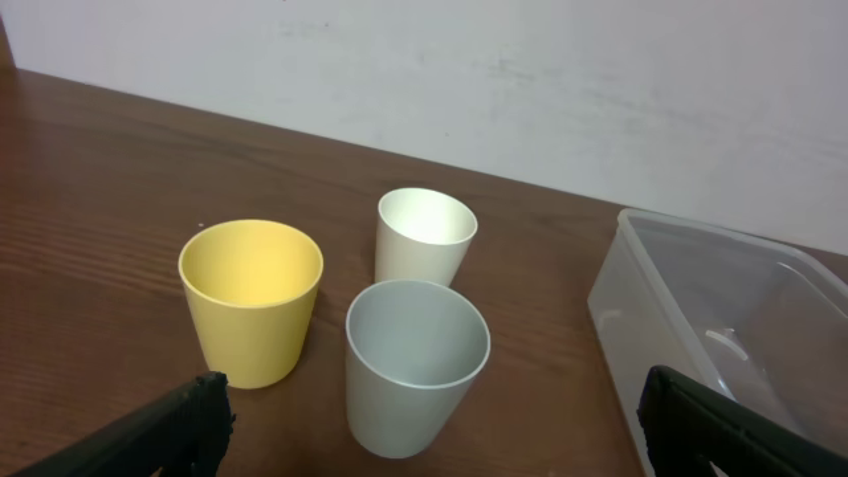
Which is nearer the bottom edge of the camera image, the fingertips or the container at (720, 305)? the fingertips
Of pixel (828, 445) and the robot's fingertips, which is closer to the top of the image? the robot's fingertips
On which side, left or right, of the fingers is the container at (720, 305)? right
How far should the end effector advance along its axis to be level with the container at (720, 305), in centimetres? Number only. 27.0
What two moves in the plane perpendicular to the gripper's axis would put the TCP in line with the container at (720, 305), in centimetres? right: 28.1, then down: 16.5
